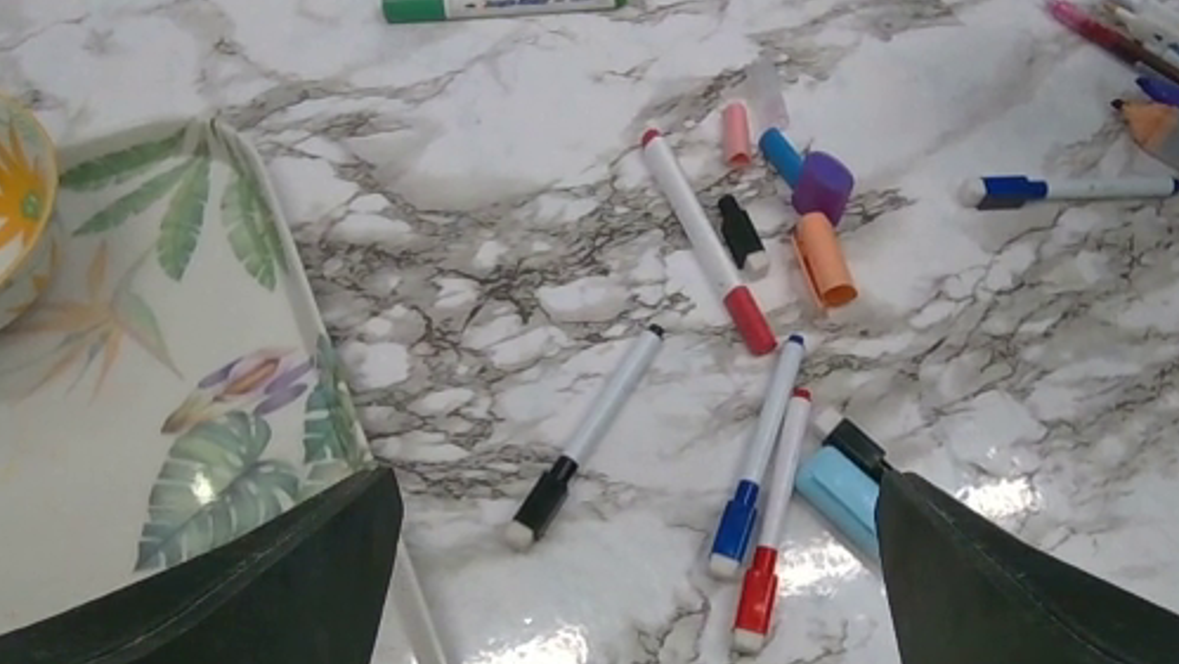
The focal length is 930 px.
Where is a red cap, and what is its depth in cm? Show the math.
Pixel: (743, 303)
Endpoints: (733, 288), (766, 353)
Size in pixels = sqrt((766 - 733)^2 + (353 - 288)^2) = 73 px
Real size ≈ 3.2 cm
Distance from the camera = focal length * real size / size in pixels = 930 * 3.2 / 73 = 40.8 cm
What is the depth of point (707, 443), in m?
0.39
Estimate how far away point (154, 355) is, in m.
0.38
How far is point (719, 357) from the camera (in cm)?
40.6
